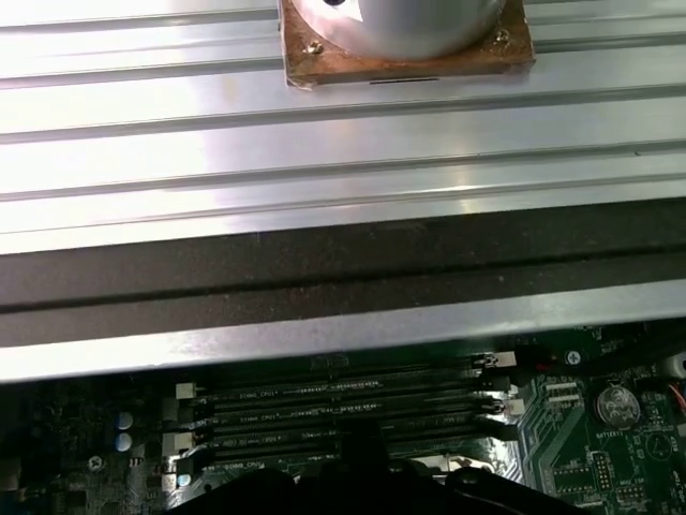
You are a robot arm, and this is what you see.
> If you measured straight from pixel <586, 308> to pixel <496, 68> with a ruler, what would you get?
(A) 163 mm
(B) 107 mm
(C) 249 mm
(C) 249 mm
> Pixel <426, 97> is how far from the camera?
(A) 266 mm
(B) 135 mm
(A) 266 mm
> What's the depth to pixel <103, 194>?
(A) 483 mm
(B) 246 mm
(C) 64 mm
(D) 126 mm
(B) 246 mm
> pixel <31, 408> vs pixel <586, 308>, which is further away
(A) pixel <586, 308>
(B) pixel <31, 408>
(B) pixel <31, 408>
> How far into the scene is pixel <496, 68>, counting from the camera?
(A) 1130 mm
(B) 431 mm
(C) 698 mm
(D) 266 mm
(D) 266 mm
